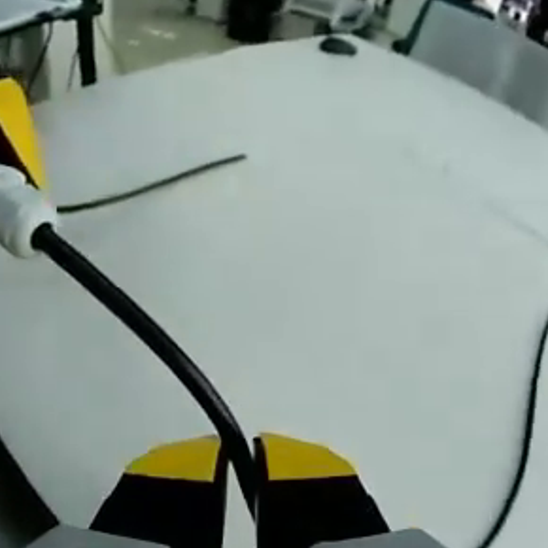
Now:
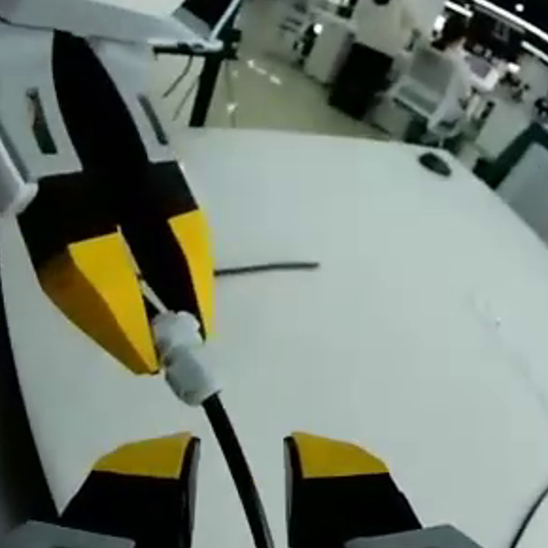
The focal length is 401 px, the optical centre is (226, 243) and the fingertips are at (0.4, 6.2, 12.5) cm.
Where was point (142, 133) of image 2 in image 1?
out of view
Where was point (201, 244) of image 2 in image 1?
[15, 108]
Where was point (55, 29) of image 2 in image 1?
out of view
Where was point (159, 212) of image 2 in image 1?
out of view
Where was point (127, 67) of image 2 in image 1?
out of view
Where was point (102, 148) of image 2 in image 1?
out of view
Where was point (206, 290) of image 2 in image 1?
[33, 149]
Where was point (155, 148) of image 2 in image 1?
out of view
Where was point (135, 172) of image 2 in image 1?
out of view
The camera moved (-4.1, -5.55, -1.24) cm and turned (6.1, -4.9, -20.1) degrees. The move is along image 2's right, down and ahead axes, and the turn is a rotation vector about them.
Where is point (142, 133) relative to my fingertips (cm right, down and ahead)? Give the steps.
In image 1: out of view, so can't triangulate
Depth ≈ 14.5 cm
Right of the camera ≈ -3.2 cm
Down from the camera ≈ -4.2 cm
From the fingertips = (right, down, depth) - fingertips = (-3.2, -4.2, 14.5) - (0.4, 6.2, 12.5) = (-3.6, -10.4, 2.0) cm
Between the fingers? no
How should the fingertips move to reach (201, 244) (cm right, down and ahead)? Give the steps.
In image 1: (15, 108)
Lens distortion: too large to triangulate
Depth ≈ 14.5 cm
Right of the camera = (x - centre x) * depth / focal length = (201 - 226) * 14.5 / 401 = -0.9 cm
Down from the camera = (y - centre y) * depth / focal length = (244 - 243) * 14.5 / 401 = 0.0 cm
From the fingertips = (right, down, depth) - fingertips = (-0.9, 0.0, 14.5) - (0.4, 6.2, 12.5) = (-1.3, -6.2, 2.0) cm
Between the fingers? no
